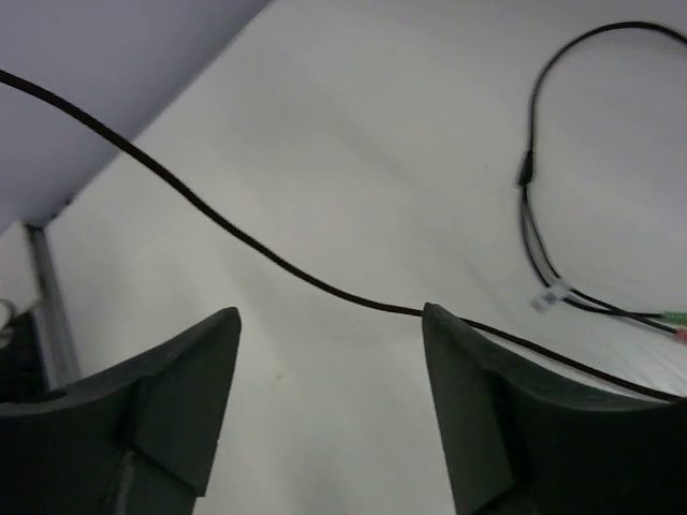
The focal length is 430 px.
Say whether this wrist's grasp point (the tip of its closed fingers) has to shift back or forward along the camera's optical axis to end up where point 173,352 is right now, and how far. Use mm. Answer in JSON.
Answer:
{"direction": "back", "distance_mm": 48}

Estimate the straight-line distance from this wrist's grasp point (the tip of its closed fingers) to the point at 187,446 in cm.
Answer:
6.3

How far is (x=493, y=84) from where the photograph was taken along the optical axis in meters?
0.364

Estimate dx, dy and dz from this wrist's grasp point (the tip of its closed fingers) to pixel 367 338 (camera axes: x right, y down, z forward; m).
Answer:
(0.022, 0.040, 0.175)

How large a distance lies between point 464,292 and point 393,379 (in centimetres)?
8.0

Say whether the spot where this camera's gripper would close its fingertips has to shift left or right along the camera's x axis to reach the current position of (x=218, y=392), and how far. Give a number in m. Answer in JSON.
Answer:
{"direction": "left", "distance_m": 0.033}

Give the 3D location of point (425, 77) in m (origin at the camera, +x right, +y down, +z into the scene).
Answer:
(0.076, -0.173, 0.399)

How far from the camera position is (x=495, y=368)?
88 millimetres

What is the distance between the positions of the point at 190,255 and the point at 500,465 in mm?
415

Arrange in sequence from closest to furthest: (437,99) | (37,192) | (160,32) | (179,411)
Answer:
(179,411) → (437,99) → (160,32) → (37,192)

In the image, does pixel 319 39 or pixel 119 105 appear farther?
pixel 119 105

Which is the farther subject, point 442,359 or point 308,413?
point 308,413

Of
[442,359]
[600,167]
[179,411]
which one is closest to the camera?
[179,411]

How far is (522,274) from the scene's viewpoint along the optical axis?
29.3 centimetres

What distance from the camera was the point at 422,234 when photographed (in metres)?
0.338

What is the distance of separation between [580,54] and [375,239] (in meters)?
0.223

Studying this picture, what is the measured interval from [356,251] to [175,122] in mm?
353

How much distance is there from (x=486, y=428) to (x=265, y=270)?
0.323 meters

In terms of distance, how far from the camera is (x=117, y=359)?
1.419 ft

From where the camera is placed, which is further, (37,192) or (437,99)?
(37,192)

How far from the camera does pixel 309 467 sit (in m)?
0.304

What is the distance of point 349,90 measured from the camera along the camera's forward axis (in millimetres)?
436

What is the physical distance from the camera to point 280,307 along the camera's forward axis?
36.9 centimetres

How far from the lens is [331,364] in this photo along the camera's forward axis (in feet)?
1.078

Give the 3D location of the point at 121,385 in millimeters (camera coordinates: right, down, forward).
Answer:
(-42, 23, 79)

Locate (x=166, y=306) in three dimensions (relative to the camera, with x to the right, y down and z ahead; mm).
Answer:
(-182, 46, 431)

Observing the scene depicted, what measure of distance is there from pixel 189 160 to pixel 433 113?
0.297m
